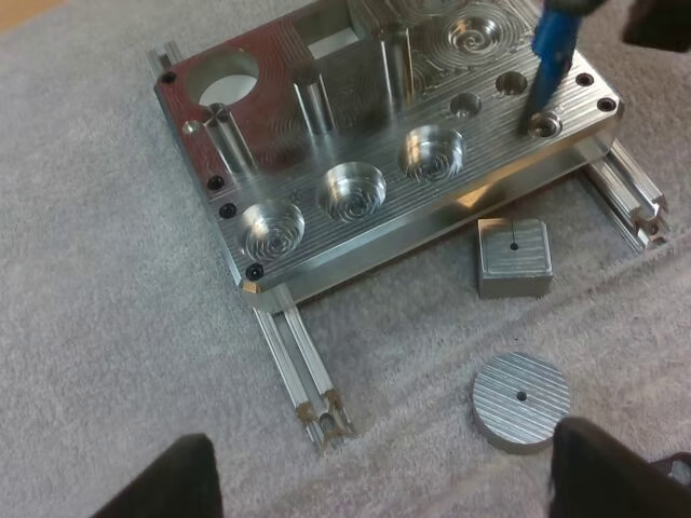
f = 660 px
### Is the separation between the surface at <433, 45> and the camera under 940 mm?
Yes

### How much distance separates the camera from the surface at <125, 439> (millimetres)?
The camera is 391 mm from the surface at <125, 439>.

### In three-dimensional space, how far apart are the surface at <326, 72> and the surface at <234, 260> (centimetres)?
It comes to 14 cm.

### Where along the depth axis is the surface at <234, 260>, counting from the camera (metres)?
It's roughly 0.37 m from the lens.

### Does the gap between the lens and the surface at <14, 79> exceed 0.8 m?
No

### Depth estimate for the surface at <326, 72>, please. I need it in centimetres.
About 42 cm.

